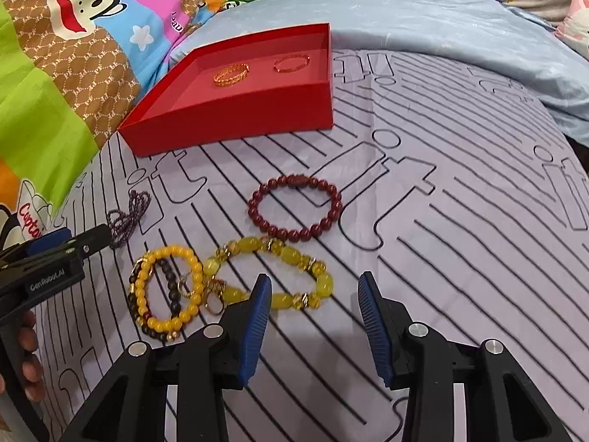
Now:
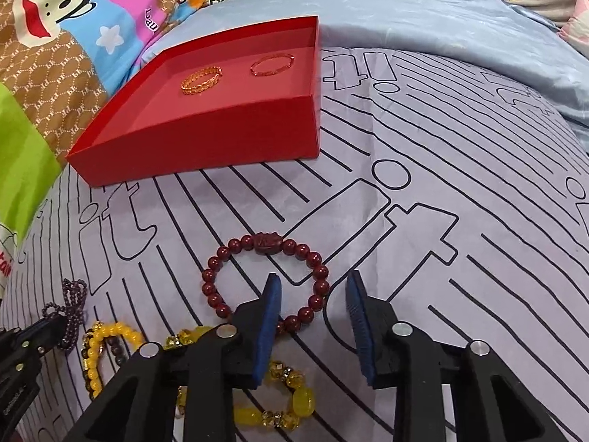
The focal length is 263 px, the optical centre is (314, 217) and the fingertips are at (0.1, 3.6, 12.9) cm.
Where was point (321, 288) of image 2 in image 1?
[336, 206]
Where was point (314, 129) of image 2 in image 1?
[330, 107]
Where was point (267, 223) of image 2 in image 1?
[296, 170]
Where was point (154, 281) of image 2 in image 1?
[205, 214]
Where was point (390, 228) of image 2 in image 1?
[385, 171]
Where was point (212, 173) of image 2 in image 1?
[250, 140]
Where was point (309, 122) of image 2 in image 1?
[326, 102]
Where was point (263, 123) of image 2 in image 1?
[292, 101]
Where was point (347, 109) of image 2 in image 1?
[353, 96]
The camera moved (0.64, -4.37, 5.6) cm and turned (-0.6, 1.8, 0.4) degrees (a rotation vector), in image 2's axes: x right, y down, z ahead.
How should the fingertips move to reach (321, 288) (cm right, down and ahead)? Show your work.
In image 1: (336, 206)
Lens distortion: small
Corrected for the turn = (336, 206) rotated by (0.6, -1.8, -0.4) degrees = (328, 203)
Shift in y = 203 - 288 = -85 px
Pixels from centre = 203 - 217 = -14 px
Depth = (focal length * move down - pixels from centre * move ahead) / shift = (263 * (-4.37) - (-14) * 5.6) / (-85) = (-1149.31 - (-78.4)) / (-85) = -1070.91 / (-85) = 12.6 cm
Right of the camera = (x - centre x) * depth / focal length = (321 - 314) * 12.6 / 263 = 0.3 cm
Down from the camera = (y - centre y) * depth / focal length = (288 - 217) * 12.6 / 263 = 3.4 cm
From the fingertips = (right, down, depth) - fingertips = (0.3, 3.4, 12.6) - (0.1, 3.6, 12.9) = (0.2, -0.2, -0.3) cm
Would closing now pinch that exact spot? yes
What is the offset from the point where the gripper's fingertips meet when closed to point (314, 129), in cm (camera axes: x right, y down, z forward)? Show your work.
In image 1: (330, 107)
Lens distortion: too large to triangulate
Estimated depth ~ 15.6 cm
Right of the camera ~ 0.0 cm
Down from the camera ~ -5.4 cm
From the fingertips = (right, down, depth) - fingertips = (0.0, -5.4, 15.6) - (0.1, 3.6, 12.9) = (-0.1, -9.0, 2.7) cm
Would closing now pinch that exact spot? no
